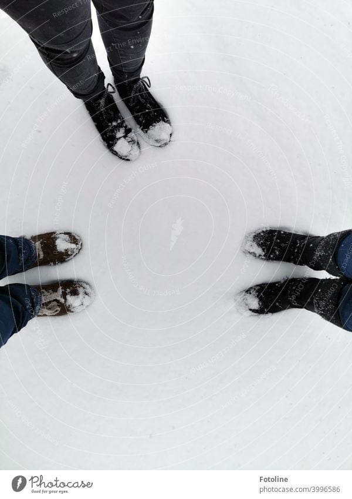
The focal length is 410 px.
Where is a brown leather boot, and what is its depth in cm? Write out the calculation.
Pixel: (64, 297)
Edge pixels: (41, 301), (94, 293)
Apparent size = sqrt((94 - 41)^2 + (301 - 293)^2) = 54 px
Actual size ≈ 18.0 cm
Depth = focal length * actual size / apparent size = 410 * 18.0 / 54 = 136.7 cm
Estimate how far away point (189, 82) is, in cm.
146.1
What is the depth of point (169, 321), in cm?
145.6
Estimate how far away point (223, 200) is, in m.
1.46
